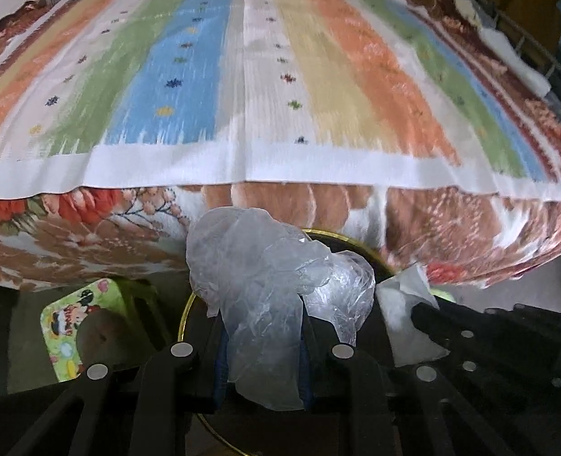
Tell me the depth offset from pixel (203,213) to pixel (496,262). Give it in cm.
Approximately 11.9 centimetres

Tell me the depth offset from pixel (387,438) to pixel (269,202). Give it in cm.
Approximately 22.1 centimetres

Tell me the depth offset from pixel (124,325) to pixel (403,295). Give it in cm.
Approximately -25.4 centimetres

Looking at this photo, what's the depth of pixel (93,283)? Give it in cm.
Approximately 45.8 centimetres

